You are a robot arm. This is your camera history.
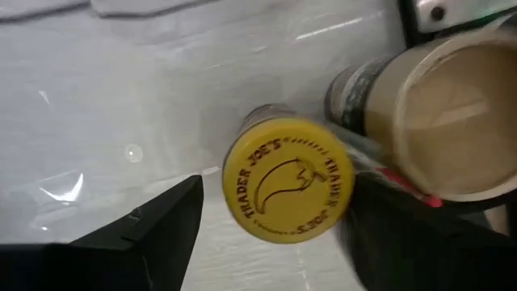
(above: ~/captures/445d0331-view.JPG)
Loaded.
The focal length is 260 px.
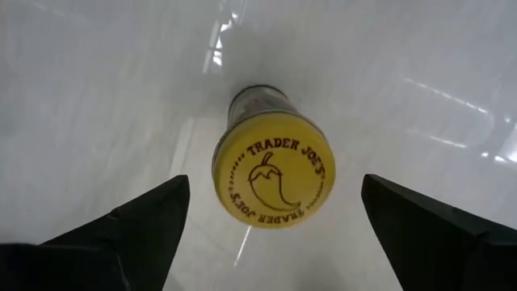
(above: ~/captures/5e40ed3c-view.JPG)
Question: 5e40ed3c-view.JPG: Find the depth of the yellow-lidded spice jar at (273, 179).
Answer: 9.7 centimeters

